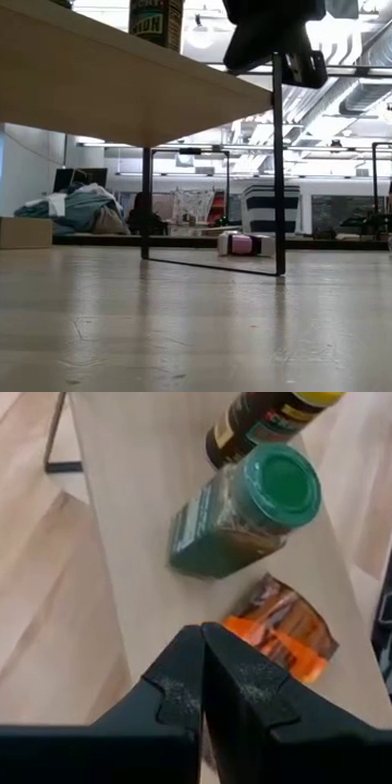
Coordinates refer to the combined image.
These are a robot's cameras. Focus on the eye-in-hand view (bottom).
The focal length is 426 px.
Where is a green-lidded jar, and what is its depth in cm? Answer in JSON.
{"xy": [252, 511], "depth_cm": 22.5}
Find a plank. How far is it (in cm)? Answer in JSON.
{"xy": [142, 498], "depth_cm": 29.9}
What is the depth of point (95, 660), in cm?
40.3
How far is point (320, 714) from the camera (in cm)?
6.0
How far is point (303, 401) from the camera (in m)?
0.258
